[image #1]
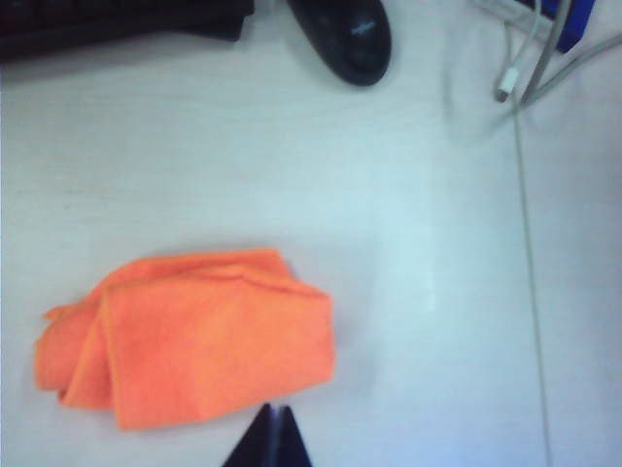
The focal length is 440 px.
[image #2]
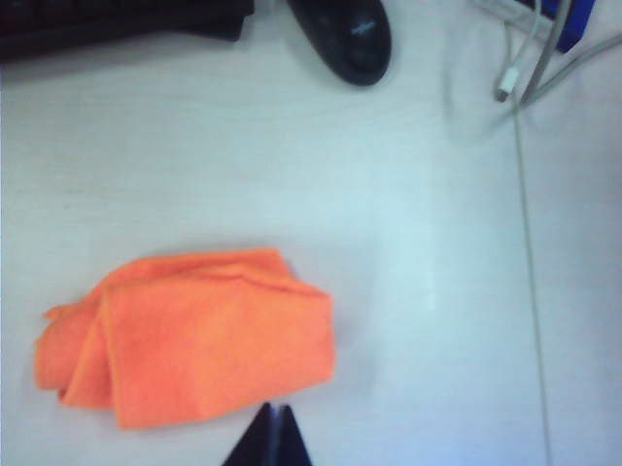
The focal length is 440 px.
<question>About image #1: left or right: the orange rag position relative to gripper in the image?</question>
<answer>left</answer>
